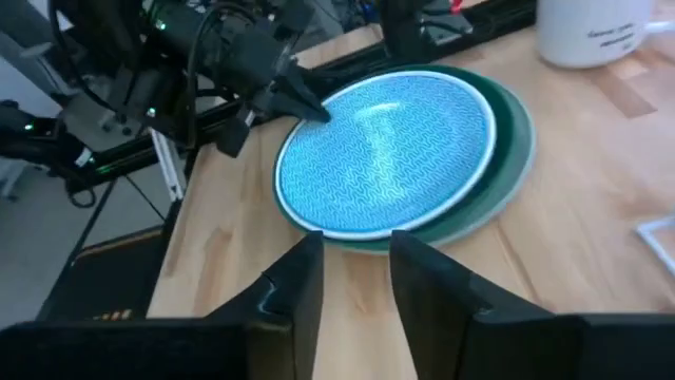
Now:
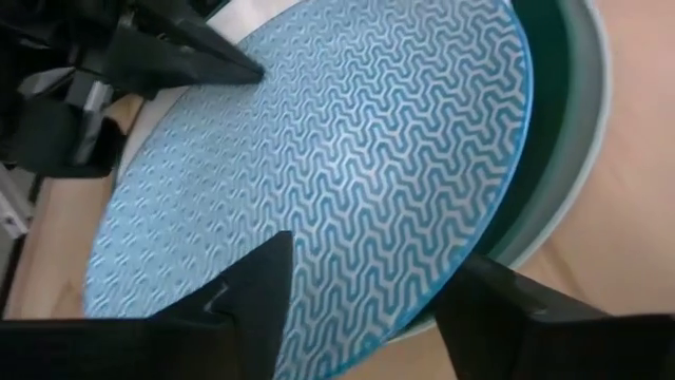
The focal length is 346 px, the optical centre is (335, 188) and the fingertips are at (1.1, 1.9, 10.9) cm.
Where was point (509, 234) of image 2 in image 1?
[469, 209]
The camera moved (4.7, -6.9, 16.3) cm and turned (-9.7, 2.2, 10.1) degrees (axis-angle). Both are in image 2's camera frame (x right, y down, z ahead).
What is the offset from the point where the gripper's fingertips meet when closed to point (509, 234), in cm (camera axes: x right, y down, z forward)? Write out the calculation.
Same point in image 1: (469, 209)
Lens distortion: small
With the camera's turn undone = (469, 209) rotated by (9.7, -2.2, -10.1) degrees = (452, 128)
Disparity in y = 128 - 234 = -106 px
Pixels from centre = 128 - 188 = -60 px
Depth = (focal length × move down - pixels from centre × move ahead) / disparity = (346 × (-6.9) - (-60) × 16.3) / (-106) = (-2387.4 - (-978)) / (-106) = -1409.4 / (-106) = 13.3 cm
Right of the camera = (x - centre x) × depth / focal length = (509 - 335) × 13.3 / 346 = 6.7 cm
Down from the camera = (y - centre y) × depth / focal length = (234 - 188) × 13.3 / 346 = 1.8 cm
Offset = (right, down, depth) - fingertips = (6.7, 1.8, 13.3) - (1.1, 1.9, 10.9) = (5.6, -0.1, 2.4) cm
Is that point where the fingertips would close? no
